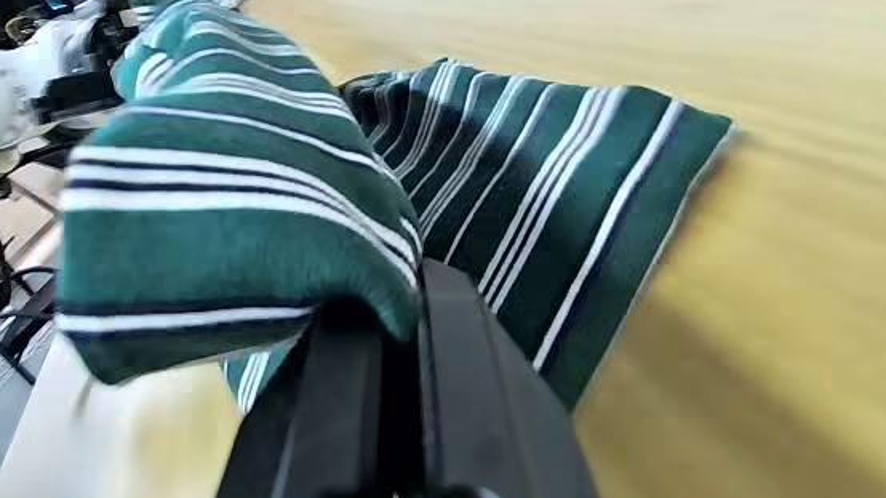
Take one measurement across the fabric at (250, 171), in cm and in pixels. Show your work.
Actual size ≈ 5.6 cm
Edges: (61, 201), (372, 153)
Size in pixels = √((372 − 61)² + (201 − 153)²) = 315 px
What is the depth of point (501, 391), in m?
0.064
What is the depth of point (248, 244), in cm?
7.5
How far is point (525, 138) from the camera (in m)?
0.167
